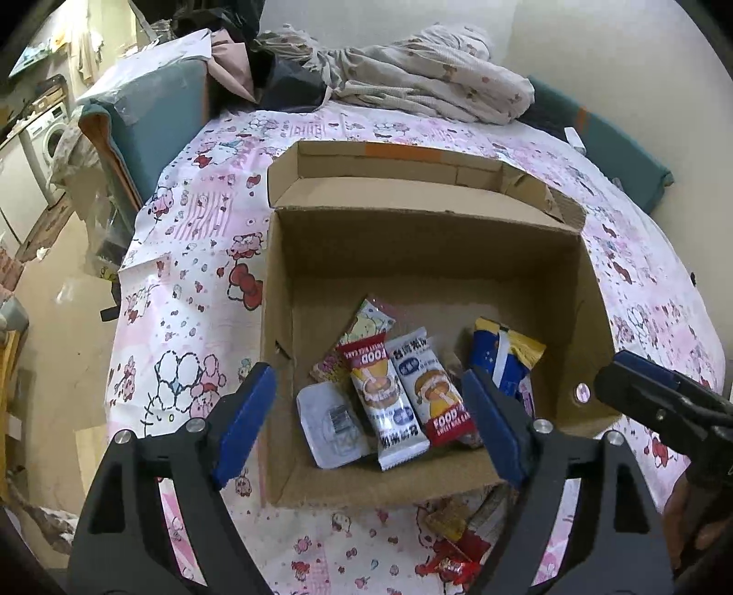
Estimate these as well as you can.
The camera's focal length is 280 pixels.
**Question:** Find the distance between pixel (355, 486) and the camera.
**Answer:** 148 millimeters.

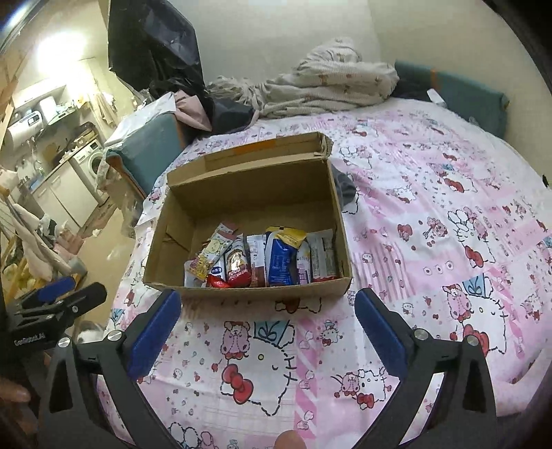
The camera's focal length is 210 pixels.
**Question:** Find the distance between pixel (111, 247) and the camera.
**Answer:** 1402 millimeters.

